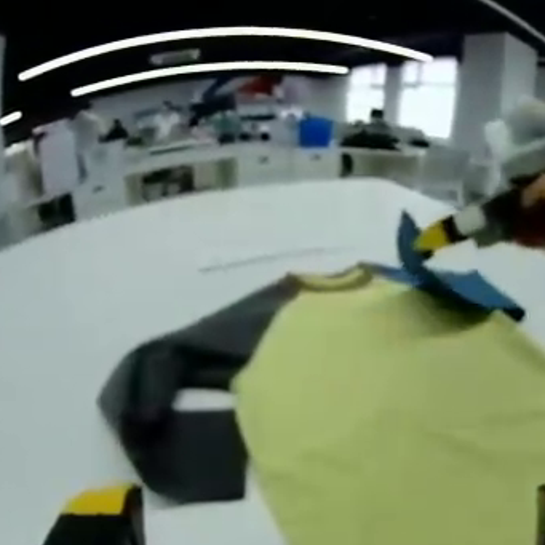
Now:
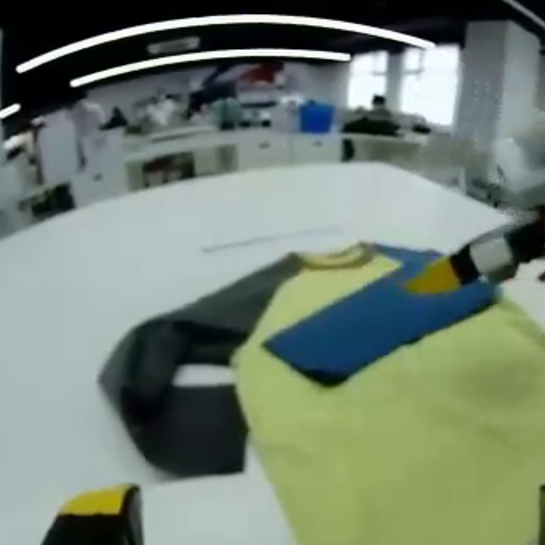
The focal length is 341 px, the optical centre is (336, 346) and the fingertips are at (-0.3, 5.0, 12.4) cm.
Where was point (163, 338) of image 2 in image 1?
[163, 360]
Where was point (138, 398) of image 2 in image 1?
[138, 423]
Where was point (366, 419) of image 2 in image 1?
[367, 445]
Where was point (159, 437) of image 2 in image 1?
[159, 463]
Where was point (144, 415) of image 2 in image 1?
[145, 440]
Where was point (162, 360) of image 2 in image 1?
[161, 383]
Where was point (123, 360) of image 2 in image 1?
[123, 382]
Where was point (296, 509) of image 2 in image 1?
[296, 535]
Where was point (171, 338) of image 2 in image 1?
[171, 360]
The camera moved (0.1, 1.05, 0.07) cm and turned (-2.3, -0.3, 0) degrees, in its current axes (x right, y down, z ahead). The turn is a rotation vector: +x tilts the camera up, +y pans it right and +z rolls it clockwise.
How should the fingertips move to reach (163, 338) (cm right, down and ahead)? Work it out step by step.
Same point in image 1: (163, 360)
Lens distortion: too large to triangulate
Depth ≈ 30.2 cm
Right of the camera ≈ -16.9 cm
Down from the camera ≈ -0.8 cm
Offset = (right, down, depth) - fingertips = (-16.9, -0.8, 30.2) - (-0.3, 5.0, 12.4) = (-16.6, -5.8, 17.8) cm
Would closing now pinch that exact spot? no
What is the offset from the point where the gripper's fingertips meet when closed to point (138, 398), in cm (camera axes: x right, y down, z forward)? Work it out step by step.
Same point in image 1: (138, 423)
Lens distortion: too large to triangulate
Depth ≈ 23.5 cm
Right of the camera ≈ -15.7 cm
Down from the camera ≈ 4.2 cm
Offset = (right, down, depth) - fingertips = (-15.7, 4.2, 23.5) - (-0.3, 5.0, 12.4) = (-15.4, -0.8, 11.1) cm
Would closing now pinch that exact spot? no
